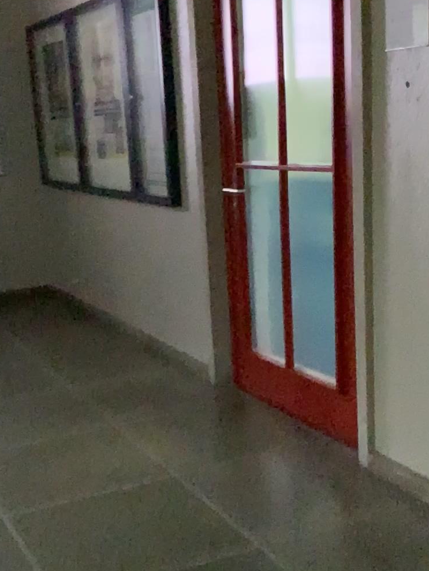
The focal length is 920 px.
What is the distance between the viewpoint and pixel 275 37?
3.83 m

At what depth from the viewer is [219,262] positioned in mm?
4465

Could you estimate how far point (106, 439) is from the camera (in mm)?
3961

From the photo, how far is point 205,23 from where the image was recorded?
4.33m

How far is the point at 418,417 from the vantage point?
10.6ft

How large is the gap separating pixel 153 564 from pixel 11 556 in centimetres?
49

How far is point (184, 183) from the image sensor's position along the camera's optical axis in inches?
185

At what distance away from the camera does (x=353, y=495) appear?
3255 millimetres

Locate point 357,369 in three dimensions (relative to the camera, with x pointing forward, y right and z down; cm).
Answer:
(355, 54, 33)

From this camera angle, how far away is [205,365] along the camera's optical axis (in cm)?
464

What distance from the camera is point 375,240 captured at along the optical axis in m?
3.32

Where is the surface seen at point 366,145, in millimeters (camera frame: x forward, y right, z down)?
(3265, 519, -481)

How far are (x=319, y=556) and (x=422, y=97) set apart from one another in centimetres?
147

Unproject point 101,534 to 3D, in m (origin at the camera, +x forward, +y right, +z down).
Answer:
(3.07, -0.38, 0.85)
